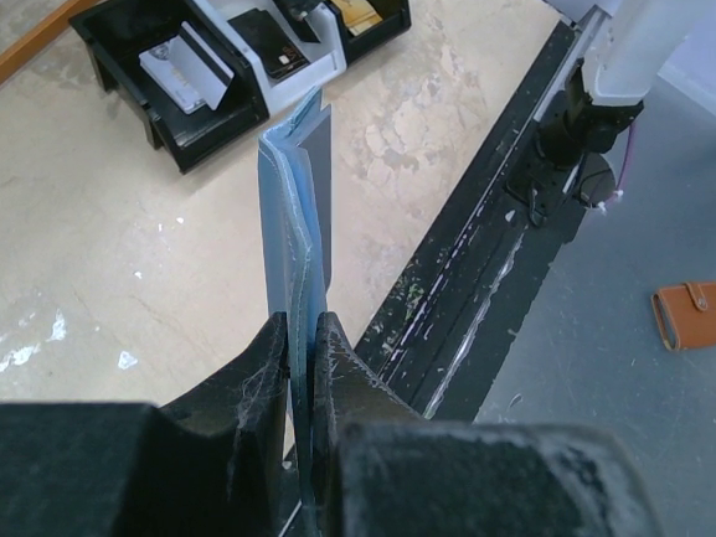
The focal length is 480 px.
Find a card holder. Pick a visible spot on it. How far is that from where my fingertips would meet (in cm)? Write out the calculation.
Where the fingertips would meet: at (307, 324), depth ≈ 14.8 cm
Card holder: at (690, 308), depth ≈ 59.9 cm
Forward = object depth − fingertip depth = 59.9 − 14.8 = 45.1 cm
Right of the fingertips ≈ 45.6 cm
Down from the fingertips ≈ 5.6 cm
Distance = √(forward² + right² + down²) = √(45.1² + 45.6² + 5.6²) = 64.4 cm
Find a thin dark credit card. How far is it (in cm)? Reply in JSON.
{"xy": [257, 27], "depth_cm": 59.9}
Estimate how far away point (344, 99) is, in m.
0.611
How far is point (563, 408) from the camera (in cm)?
54.2
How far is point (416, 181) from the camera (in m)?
0.598
